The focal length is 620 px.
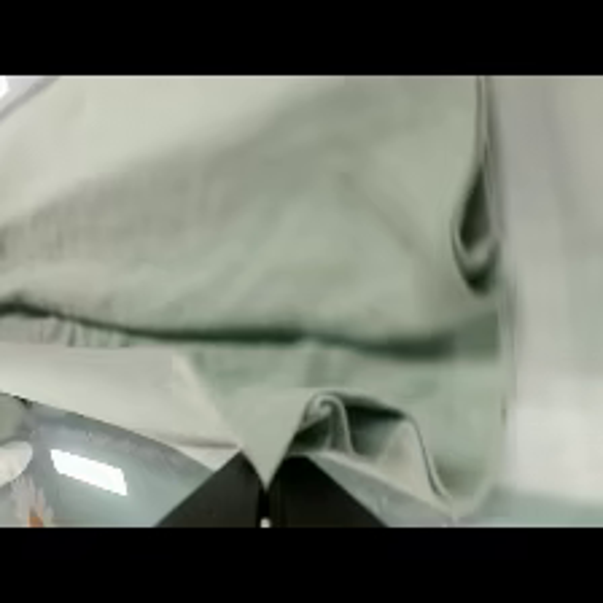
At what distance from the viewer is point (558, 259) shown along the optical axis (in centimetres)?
19.6

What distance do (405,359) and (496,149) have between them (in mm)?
89

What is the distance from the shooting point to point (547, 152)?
18.8 cm

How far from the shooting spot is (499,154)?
19.9 cm

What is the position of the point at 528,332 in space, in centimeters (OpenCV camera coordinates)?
(9.1, -0.1, 21.0)

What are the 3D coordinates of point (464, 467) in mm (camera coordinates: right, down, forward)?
(80, 52, 244)

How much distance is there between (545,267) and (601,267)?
0.017 meters

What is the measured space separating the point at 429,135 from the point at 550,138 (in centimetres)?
4.1

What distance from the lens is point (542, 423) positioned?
0.215 m

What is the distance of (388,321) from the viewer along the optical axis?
0.813ft

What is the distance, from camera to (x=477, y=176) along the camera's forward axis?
206mm

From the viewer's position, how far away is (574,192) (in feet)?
0.612

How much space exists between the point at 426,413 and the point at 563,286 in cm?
7.7

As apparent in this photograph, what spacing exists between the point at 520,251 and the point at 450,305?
0.110 feet

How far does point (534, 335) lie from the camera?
0.685 feet

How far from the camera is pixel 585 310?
195 mm

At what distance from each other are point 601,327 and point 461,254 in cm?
5.0

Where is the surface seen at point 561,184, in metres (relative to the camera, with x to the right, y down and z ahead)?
(0.091, -0.046, 0.188)
